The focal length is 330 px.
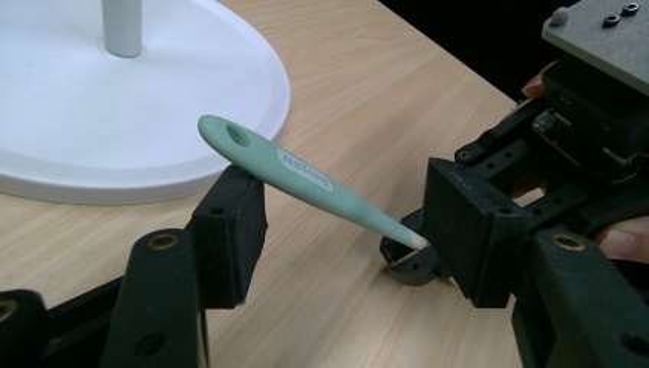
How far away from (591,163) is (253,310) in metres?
0.16

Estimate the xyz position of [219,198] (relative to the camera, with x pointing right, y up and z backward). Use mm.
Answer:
(-25, -3, -79)

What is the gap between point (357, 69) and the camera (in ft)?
1.05

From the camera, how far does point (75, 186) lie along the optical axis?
13.6 centimetres

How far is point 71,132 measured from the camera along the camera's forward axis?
0.494 ft

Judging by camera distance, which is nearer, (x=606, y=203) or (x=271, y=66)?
(x=606, y=203)

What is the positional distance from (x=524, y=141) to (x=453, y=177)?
0.10m

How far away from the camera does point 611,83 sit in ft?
0.42

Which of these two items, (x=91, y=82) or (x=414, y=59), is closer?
(x=91, y=82)

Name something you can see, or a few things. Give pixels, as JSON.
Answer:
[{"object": "utensil", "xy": [303, 175]}]

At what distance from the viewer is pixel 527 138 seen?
17.6cm

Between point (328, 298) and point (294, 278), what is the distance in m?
0.02

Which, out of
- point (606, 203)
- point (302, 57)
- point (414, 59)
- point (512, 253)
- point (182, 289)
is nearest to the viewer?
point (182, 289)

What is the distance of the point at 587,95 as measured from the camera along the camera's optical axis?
0.437ft

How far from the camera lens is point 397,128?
0.28 m

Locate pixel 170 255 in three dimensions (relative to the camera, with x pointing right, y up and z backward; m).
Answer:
(-0.031, -0.014, -0.066)

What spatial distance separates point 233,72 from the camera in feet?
0.73

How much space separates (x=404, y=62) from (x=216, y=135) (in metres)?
0.34
